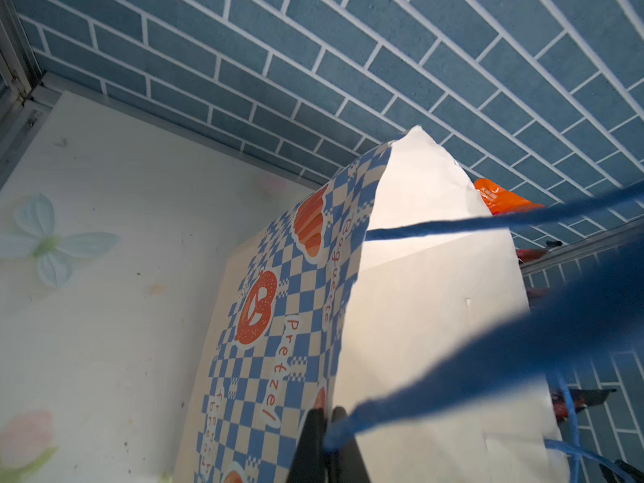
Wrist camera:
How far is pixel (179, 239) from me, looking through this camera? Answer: In camera coordinates, pixel (179, 239) has a depth of 0.405 meters.
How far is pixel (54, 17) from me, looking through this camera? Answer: In camera coordinates, pixel (54, 17) has a depth of 0.379 meters.
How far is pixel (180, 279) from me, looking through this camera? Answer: In camera coordinates, pixel (180, 279) has a depth of 0.383 meters.
